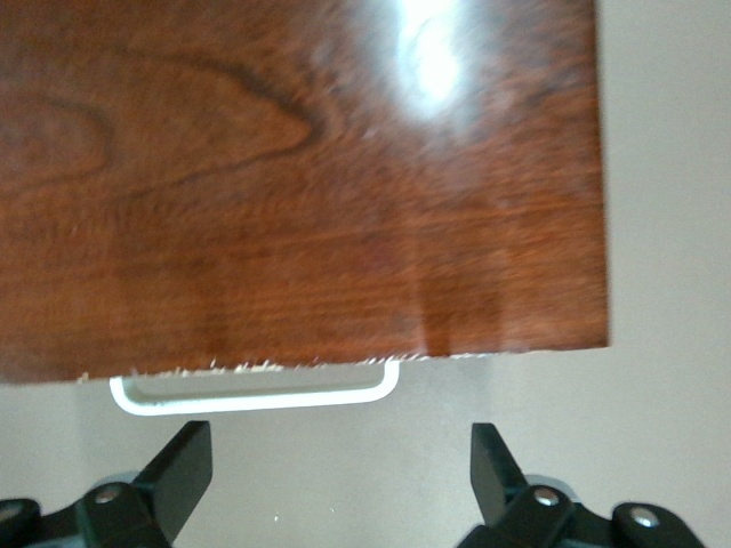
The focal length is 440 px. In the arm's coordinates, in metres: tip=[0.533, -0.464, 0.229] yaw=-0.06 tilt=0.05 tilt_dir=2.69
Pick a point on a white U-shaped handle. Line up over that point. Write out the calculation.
White U-shaped handle: pixel (130, 399)
Going straight down, the gripper lands at: (360, 366)
Gap right in the picture: about -0.133 m
Gap up in the picture: about -0.012 m
Picture right, in the arm's axes = (cos(yaw), sin(yaw)) = (cos(-0.06), sin(-0.06)) = (0.998, -0.060)
Picture up, in the arm's axes = (-sin(yaw), cos(yaw)) = (0.060, 0.998)
Move = gap right * picture right + gap up * picture up = -0.133 * (0.998, -0.060) + (-0.012) * (0.060, 0.998) = (-0.133, -0.004) m
Goal = tip + move = (0.533, -0.464) + (-0.133, -0.004) = (0.400, -0.468) m
Length of the move = sqrt((-0.133)^2 + (-0.004)^2) = 0.133 m
Lined up before moving (within 0.02 m)? 0.133 >= 0.02, so no
